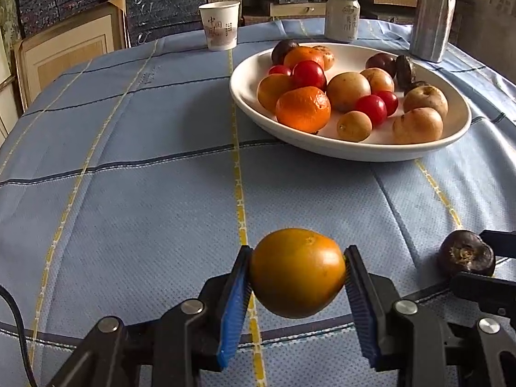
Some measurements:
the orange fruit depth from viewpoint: 9.4 centimeters
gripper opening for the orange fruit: 3.5 centimeters
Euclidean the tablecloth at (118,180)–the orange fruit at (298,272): 19.6 centimeters
